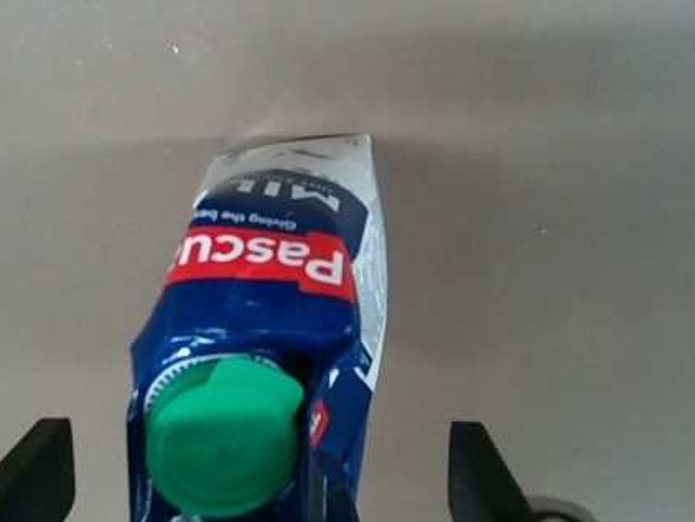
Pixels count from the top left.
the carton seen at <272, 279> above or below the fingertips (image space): Above.
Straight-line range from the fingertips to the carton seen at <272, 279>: 2.2 inches.
